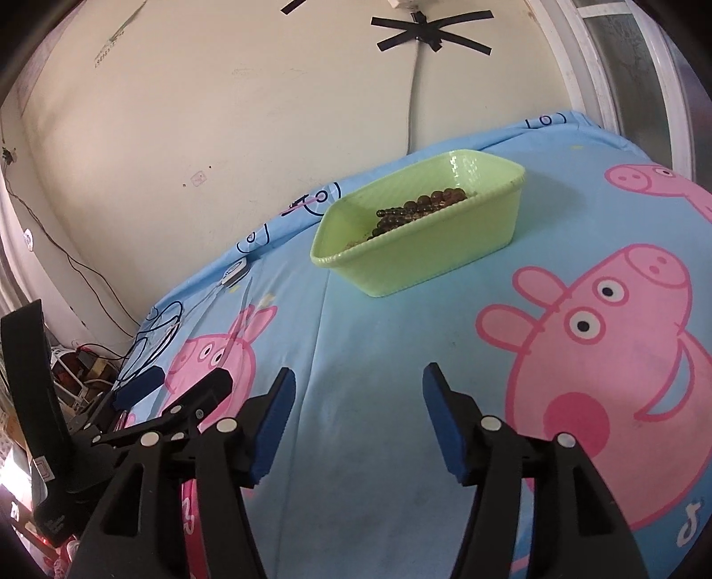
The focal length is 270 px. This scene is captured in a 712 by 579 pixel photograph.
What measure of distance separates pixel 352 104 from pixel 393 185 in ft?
0.691

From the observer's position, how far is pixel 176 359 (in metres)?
0.339

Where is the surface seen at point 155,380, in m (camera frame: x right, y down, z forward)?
(-0.180, 0.067, 0.187)

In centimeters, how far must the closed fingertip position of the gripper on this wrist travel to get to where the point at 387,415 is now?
2.6

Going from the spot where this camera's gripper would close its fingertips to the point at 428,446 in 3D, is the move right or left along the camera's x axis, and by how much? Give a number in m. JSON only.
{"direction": "right", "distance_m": 0.031}

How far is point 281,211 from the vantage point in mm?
487

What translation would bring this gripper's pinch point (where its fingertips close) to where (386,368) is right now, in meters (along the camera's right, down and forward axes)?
(0.016, 0.001, 0.030)

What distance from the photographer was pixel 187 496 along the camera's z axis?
0.140 meters

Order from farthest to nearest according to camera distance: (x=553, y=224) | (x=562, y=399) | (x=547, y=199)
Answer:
(x=547, y=199)
(x=553, y=224)
(x=562, y=399)

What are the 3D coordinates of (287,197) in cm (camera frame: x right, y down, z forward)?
(-13.2, -19.9, 47.1)

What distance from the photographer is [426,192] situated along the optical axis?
0.289 metres

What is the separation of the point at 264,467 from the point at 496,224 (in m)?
0.186

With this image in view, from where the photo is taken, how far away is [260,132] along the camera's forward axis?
0.391m

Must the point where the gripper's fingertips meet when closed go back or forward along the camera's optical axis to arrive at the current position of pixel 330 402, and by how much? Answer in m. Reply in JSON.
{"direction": "forward", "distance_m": 0.030}

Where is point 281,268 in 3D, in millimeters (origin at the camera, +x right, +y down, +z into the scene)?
(-110, -52, 379)

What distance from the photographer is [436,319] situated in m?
0.168

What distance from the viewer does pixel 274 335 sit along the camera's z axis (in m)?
0.251

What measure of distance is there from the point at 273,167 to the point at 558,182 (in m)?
0.442

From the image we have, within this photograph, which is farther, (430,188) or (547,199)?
(430,188)

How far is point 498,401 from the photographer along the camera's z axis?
0.110m

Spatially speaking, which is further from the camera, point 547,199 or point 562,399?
point 547,199

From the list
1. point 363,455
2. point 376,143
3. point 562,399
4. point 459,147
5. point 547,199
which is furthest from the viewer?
point 376,143

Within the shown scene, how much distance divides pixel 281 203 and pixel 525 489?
52.5 centimetres

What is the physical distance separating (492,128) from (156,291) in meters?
0.873

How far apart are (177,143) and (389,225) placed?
47.7cm

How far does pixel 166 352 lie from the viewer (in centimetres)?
38.8
